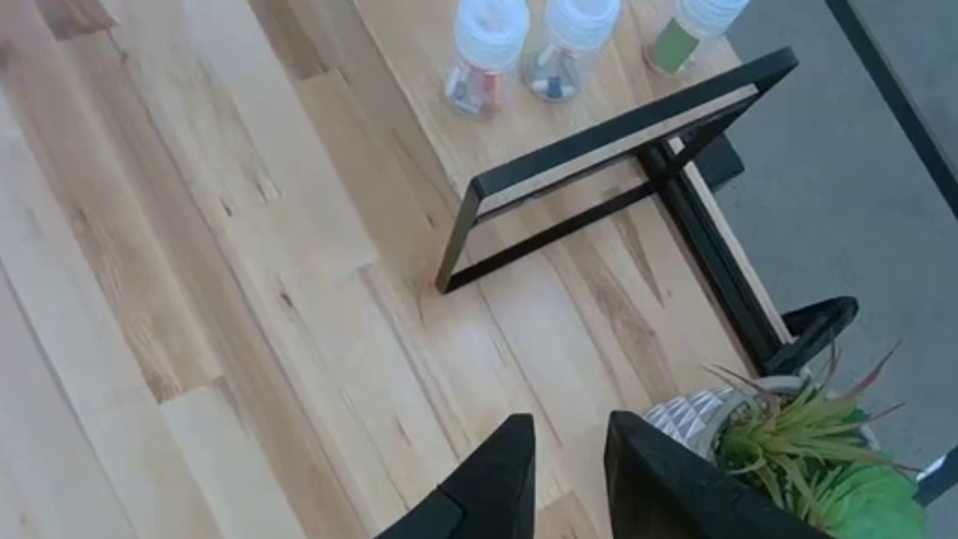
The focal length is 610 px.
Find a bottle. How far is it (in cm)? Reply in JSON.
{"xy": [501, 47], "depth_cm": 26.8}
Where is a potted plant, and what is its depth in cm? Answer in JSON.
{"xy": [777, 428], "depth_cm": 31.6}
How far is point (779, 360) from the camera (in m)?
0.469
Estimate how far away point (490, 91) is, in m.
0.302
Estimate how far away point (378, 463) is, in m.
0.416
